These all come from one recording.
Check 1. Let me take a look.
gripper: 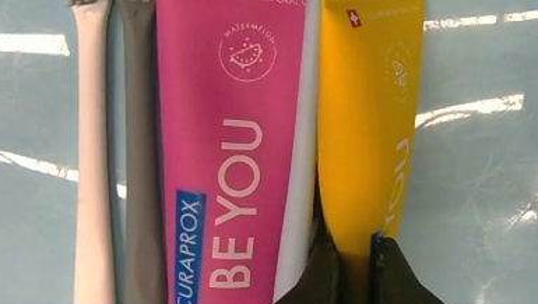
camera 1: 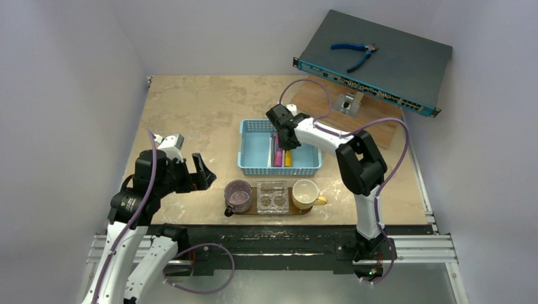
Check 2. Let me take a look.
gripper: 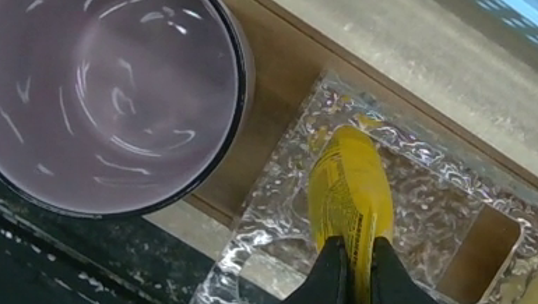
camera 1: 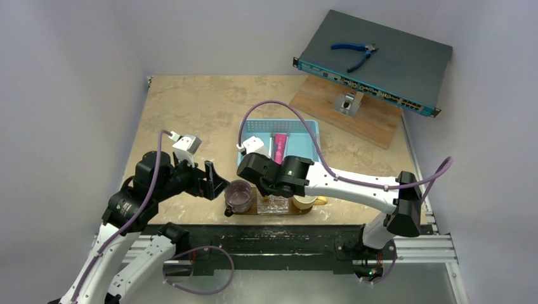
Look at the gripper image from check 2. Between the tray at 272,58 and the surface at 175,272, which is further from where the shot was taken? the surface at 175,272
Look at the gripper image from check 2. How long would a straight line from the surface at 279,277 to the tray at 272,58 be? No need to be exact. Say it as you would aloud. eleven centimetres
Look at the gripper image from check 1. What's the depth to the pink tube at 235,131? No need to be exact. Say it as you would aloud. fourteen centimetres
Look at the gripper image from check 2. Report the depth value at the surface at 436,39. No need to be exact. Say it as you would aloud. thirty centimetres
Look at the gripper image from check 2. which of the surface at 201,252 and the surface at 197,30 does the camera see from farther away the surface at 201,252
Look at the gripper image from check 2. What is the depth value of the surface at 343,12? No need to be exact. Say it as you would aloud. thirty centimetres
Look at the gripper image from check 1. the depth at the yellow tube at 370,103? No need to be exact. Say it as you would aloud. twelve centimetres
